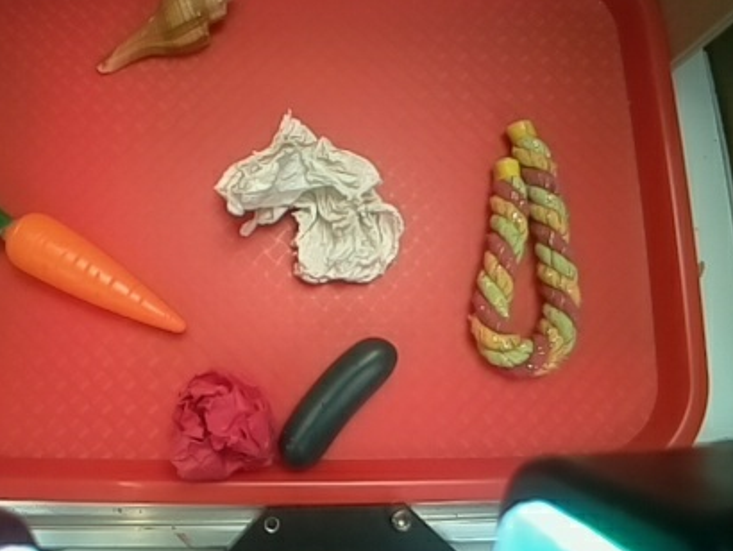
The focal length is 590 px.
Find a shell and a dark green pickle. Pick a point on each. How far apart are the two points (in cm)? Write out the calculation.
Shell: pixel (177, 20), depth ≈ 29.3 cm
Dark green pickle: pixel (340, 399), depth ≈ 26.6 cm
Offset in the image plane ≈ 20.2 cm
Depth offset = 29.3 - 26.6 = 2.7 cm
Total distance = √(offset in the image plane² + depth offset²) = √(20.2² + 2.7²) = 20.4 cm
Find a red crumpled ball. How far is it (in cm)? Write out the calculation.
Pixel: (220, 424)
Edge pixels: (222, 372), (222, 478)
Apparent size = 478 - 372 = 106 px
Real size ≈ 4.6 cm
Depth = focal length · real size / apparent size = 590 · 4.6 / 106 = 25.6 cm
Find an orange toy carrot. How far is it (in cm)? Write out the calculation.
Pixel: (83, 262)
Edge pixels: (57, 287), (81, 237)
Apparent size = √((81 - 57)² + (287 - 237)²) = 55 px
Real size ≈ 2.6 cm
Depth = focal length · real size / apparent size = 590 · 2.6 / 55 = 27.9 cm
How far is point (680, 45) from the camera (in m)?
0.304
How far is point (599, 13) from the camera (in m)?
0.325
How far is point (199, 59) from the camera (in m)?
0.312
